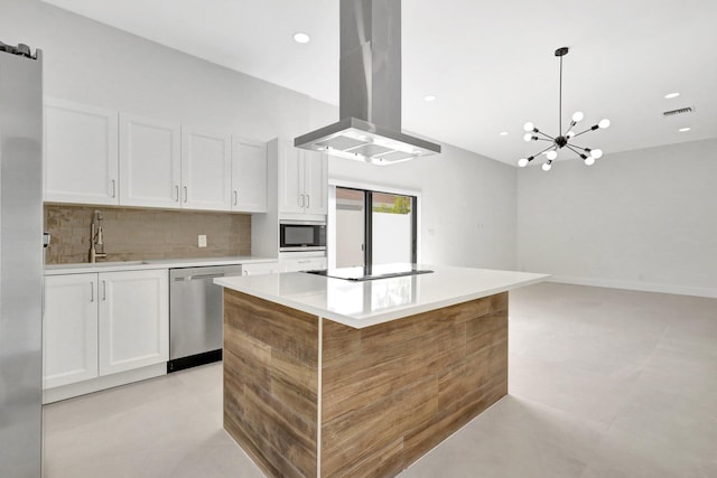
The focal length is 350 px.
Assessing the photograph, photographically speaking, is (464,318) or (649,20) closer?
(464,318)

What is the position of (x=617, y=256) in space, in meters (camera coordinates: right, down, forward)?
(5.58, 0.39, 7.57)

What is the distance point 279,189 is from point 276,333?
2174 millimetres

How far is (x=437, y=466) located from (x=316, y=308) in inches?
45.4

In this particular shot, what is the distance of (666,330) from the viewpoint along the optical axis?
4266 mm

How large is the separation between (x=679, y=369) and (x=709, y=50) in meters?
3.03

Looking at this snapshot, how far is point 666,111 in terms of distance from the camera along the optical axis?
5047mm

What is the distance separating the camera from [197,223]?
11.8 feet

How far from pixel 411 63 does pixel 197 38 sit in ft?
6.68

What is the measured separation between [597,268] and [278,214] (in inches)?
297

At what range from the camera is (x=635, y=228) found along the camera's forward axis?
735 cm

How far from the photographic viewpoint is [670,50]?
338cm

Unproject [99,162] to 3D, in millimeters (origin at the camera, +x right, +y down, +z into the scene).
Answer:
(-2010, -591, 2725)

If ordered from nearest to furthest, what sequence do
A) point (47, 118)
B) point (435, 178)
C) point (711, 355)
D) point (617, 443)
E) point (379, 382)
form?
point (379, 382)
point (617, 443)
point (47, 118)
point (711, 355)
point (435, 178)

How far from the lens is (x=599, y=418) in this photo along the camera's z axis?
2.25 metres

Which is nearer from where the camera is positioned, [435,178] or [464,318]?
[464,318]

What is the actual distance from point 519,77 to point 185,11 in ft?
11.1

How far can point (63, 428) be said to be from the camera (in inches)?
83.4

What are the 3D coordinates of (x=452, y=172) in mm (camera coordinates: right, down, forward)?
(1841, -1301, 6918)

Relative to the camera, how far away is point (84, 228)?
293cm

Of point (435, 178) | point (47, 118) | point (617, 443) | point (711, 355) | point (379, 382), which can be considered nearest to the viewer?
point (379, 382)

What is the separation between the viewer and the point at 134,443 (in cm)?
196

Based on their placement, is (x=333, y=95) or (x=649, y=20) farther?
(x=333, y=95)
